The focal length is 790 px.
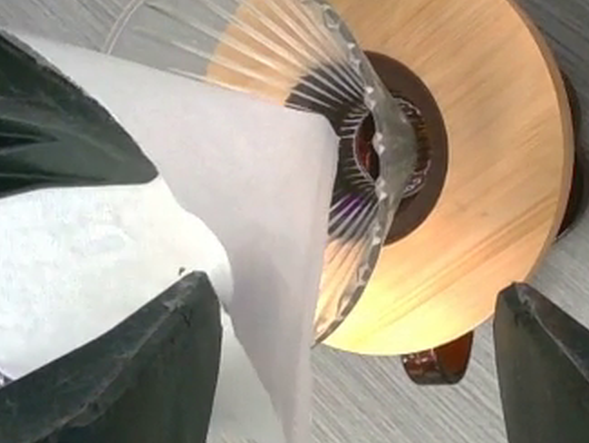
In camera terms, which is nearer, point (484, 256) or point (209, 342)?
point (209, 342)

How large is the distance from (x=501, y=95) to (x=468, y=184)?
0.03 m

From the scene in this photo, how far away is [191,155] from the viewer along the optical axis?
7.04 inches

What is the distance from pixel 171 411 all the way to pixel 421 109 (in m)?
0.13

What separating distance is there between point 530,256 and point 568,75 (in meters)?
0.11

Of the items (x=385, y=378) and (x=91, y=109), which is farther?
(x=385, y=378)

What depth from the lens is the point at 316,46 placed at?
22.8 cm

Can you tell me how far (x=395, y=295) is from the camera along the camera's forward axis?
226 millimetres

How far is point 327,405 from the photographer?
362 millimetres

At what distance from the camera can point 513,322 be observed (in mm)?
126

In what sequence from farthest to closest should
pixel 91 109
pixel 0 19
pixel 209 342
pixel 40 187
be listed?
pixel 0 19, pixel 40 187, pixel 91 109, pixel 209 342

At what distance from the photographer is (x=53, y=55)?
187 millimetres

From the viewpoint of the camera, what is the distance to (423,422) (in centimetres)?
33.5

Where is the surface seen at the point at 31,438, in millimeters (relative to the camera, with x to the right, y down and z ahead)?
(-25, 21, 78)

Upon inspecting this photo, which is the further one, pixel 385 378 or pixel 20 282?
pixel 385 378

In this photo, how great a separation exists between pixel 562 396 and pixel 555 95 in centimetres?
11.7

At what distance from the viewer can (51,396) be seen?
9.2 centimetres

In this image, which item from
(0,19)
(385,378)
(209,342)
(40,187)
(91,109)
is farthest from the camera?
(0,19)

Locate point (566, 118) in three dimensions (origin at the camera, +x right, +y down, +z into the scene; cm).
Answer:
(7.1, -2.6, 19.6)

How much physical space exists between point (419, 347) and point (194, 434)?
0.11 m

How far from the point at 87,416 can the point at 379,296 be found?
15.1 centimetres

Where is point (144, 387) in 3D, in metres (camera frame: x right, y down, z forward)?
(-0.018, 0.021, 0.101)

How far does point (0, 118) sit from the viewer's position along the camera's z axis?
170mm
